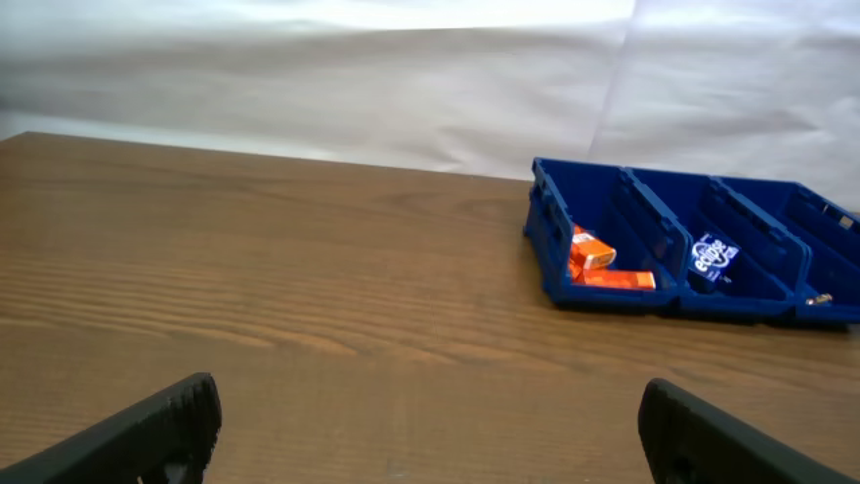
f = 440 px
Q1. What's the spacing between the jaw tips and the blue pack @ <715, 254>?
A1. Close to 0.394 m.

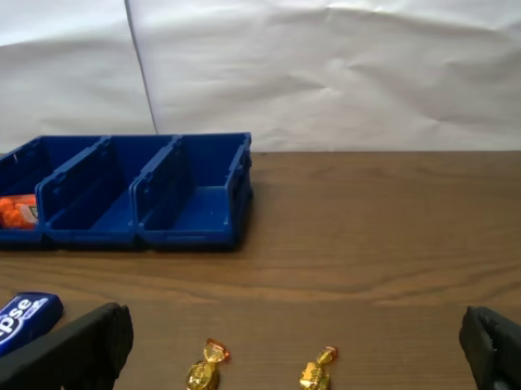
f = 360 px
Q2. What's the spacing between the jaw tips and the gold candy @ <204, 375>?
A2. Close to 0.193 m.

